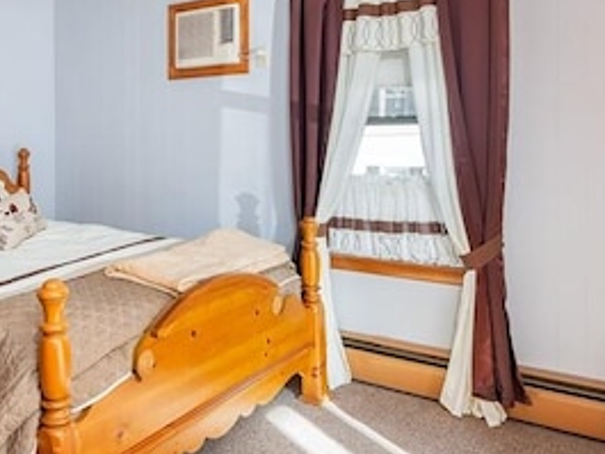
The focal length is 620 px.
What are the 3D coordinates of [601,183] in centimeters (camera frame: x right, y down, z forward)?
(120, -20, 269)

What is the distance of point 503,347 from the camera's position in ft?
9.23

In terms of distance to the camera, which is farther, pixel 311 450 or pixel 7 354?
pixel 311 450

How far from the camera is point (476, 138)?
278cm

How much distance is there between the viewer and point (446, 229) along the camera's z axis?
9.62ft

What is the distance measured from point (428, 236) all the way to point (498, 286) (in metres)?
0.39

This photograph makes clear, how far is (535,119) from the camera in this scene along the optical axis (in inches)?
109

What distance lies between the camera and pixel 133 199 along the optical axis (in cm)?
398

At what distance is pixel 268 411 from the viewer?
115 inches

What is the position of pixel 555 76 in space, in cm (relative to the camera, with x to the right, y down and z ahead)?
(106, -65, 271)

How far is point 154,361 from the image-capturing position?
1991 mm

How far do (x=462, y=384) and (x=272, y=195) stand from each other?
1.33m

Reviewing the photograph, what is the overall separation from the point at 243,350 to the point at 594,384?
147 centimetres

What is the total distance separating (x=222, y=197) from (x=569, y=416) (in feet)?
6.58

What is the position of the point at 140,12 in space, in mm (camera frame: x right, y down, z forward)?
(-1054, -1395, 3769)

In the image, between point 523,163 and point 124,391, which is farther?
point 523,163

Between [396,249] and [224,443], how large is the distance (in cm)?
120

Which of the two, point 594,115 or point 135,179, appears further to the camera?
point 135,179

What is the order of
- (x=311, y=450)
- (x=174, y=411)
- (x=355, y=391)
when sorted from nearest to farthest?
(x=174, y=411) < (x=311, y=450) < (x=355, y=391)

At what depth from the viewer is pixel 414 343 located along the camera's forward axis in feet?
10.4

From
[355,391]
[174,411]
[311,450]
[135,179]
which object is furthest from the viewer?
[135,179]

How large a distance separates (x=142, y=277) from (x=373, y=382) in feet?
4.83

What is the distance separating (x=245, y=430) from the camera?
275cm
